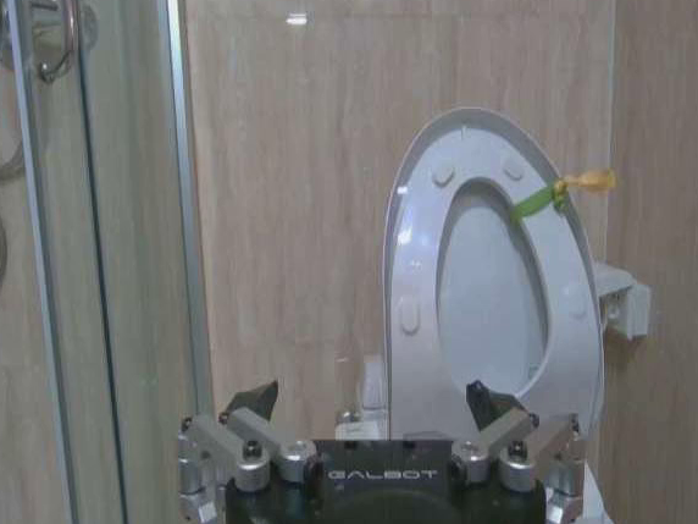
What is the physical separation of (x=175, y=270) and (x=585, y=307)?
855 millimetres

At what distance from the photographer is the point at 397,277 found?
68.8cm

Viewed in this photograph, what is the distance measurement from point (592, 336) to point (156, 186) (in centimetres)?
89.5

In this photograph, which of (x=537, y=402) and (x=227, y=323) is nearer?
(x=537, y=402)

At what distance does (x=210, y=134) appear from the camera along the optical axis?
0.968 meters

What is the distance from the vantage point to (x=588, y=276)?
0.689 m

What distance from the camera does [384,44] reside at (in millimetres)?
969

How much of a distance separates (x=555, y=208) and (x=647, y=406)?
549 mm

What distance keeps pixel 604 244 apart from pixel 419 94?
60.2cm

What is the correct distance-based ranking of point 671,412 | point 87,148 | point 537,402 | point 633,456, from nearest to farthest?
point 87,148 → point 537,402 → point 671,412 → point 633,456

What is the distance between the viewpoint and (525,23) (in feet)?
3.249

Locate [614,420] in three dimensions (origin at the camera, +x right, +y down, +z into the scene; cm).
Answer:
(72.4, 32.6, 105.6)

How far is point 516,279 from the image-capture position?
738mm

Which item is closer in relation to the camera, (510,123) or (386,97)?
(510,123)

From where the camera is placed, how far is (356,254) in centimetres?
101.2

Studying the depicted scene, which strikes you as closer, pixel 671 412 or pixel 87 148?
pixel 87 148

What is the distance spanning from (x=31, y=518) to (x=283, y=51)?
42.27 inches

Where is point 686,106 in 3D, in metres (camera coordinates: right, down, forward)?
(0.713, -0.246, 0.822)

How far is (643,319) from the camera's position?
0.941 m

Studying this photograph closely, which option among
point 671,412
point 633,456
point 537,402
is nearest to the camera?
point 537,402

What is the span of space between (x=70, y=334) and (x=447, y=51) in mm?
895

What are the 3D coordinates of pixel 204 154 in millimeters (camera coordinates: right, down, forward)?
(-354, -195, 971)

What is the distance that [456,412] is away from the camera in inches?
26.62
